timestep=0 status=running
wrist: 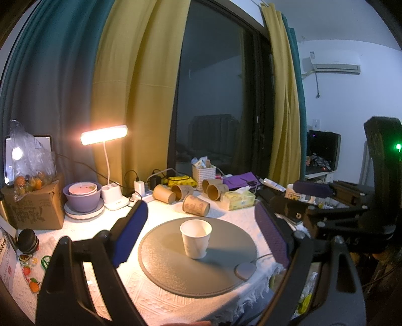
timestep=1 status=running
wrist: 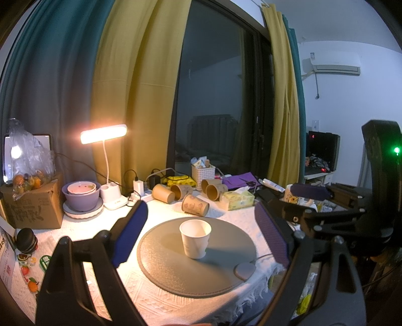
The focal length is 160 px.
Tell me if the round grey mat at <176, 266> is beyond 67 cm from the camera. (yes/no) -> no
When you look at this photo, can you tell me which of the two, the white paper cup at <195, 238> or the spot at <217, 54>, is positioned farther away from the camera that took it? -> the spot at <217, 54>
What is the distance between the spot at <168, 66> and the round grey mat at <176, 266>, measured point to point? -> About 70.5 cm, straight-line.
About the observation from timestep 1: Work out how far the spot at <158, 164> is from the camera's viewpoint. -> Maybe 70.5 cm.
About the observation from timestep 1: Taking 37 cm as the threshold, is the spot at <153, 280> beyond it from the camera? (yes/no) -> no
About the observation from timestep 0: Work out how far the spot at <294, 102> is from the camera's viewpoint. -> It's roughly 110.2 cm from the lens.
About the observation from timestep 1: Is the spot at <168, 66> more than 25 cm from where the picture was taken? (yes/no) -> yes
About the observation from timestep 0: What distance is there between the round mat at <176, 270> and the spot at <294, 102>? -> Around 143.6 cm, point to point.
